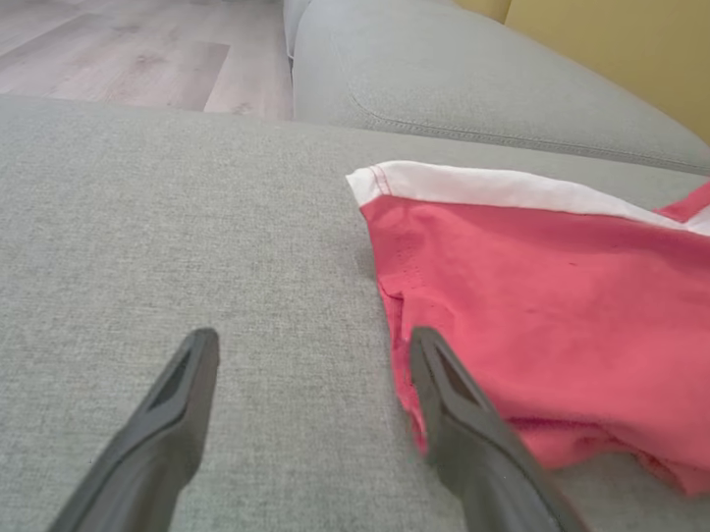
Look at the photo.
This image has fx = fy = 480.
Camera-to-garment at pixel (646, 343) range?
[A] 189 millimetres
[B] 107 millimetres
[A] 189 millimetres
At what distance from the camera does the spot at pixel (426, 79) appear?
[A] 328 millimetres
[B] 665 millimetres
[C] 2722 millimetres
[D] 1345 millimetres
[B] 665 millimetres
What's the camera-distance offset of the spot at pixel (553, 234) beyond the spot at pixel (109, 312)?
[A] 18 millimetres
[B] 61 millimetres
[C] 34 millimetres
[B] 61 millimetres
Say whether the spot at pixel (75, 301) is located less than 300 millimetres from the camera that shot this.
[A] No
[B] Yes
[B] Yes
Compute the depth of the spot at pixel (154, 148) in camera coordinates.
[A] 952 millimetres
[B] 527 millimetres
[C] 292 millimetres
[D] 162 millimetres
[C] 292 millimetres
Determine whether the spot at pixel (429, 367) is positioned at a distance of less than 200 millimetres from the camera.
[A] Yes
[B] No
[A] Yes
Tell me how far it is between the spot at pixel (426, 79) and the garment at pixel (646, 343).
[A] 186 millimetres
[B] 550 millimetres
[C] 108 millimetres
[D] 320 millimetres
[B] 550 millimetres
